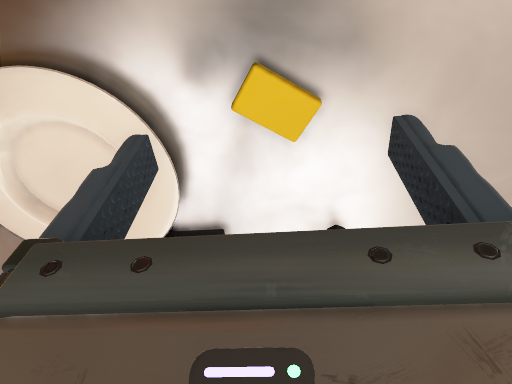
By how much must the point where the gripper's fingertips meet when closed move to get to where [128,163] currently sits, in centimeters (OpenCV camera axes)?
(-5.8, 1.1, -2.3)

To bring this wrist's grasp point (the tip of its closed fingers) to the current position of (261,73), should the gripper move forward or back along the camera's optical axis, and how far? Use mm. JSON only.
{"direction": "forward", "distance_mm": 24}

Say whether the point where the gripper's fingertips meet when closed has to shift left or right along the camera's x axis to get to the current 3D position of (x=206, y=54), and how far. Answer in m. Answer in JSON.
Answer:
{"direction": "left", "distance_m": 0.033}

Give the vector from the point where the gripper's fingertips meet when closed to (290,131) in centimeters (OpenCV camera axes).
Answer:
(1.5, -1.4, 4.4)

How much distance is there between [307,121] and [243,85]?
1.68 inches

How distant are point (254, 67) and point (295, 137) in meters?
0.048

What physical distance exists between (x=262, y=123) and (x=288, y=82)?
0.092 feet

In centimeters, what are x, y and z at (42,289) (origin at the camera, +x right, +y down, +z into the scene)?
(-4.4, 2.0, 7.1)

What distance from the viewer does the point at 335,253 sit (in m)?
0.072

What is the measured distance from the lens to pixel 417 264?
0.221 ft

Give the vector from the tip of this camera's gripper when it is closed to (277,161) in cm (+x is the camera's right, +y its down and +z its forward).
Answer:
(0.8, 0.2, 6.6)

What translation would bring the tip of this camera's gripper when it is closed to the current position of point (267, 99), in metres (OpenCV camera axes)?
(0.001, -0.030, 0.033)

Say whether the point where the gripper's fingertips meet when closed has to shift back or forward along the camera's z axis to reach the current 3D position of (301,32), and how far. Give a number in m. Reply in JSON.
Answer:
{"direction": "forward", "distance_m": 0.019}

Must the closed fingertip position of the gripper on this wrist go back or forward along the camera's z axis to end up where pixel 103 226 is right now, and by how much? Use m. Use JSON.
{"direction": "back", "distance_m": 0.046}

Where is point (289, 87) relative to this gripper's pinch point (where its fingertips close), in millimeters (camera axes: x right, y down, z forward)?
(13, -35, 28)

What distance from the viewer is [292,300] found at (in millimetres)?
63

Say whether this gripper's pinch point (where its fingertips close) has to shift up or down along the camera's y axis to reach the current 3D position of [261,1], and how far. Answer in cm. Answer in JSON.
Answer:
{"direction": "up", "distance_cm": 7.3}

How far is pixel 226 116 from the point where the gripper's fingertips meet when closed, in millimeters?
59

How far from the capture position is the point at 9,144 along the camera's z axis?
0.221 m

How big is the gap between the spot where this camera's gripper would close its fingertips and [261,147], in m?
0.061
